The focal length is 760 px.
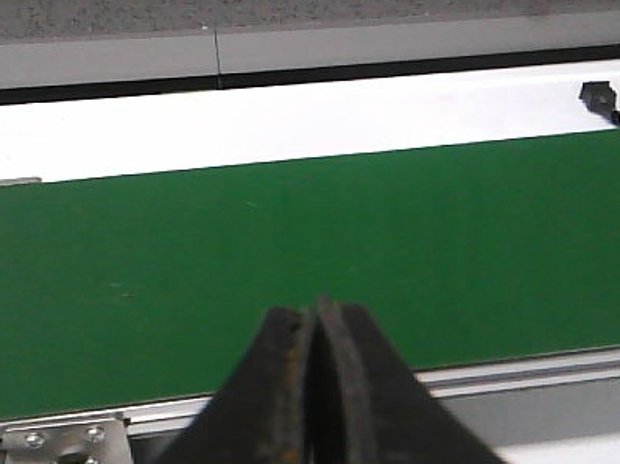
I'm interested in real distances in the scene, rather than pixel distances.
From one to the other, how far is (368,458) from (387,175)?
0.36m

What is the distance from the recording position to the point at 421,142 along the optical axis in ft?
1.83

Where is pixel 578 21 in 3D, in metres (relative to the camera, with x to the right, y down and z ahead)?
(0.216, -0.170, 0.608)

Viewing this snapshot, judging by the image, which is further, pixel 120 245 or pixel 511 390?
pixel 120 245

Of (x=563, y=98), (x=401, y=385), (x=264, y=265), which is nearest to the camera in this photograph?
(x=401, y=385)

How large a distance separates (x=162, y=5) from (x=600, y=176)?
32.3cm

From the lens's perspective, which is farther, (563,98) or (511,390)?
(563,98)

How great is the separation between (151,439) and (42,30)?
0.32m

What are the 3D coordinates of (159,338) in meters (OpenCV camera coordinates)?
(-0.068, 0.048, 0.349)

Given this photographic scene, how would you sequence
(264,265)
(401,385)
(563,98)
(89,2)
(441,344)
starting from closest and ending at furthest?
(401,385)
(441,344)
(264,265)
(89,2)
(563,98)

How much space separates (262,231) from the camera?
397 millimetres

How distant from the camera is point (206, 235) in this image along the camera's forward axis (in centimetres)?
39.4

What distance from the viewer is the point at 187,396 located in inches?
12.91

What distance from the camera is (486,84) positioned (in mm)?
608

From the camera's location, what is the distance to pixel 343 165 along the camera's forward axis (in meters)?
0.43

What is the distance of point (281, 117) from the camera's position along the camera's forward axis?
0.58 metres

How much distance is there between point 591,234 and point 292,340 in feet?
1.06

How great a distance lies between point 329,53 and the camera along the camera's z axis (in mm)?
606

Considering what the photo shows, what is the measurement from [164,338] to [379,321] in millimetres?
98

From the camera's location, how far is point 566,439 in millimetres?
392

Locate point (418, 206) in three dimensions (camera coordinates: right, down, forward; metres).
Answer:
(0.058, -0.014, 0.408)

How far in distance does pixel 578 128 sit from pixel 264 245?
0.30 metres

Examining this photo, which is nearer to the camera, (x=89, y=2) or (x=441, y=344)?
(x=441, y=344)
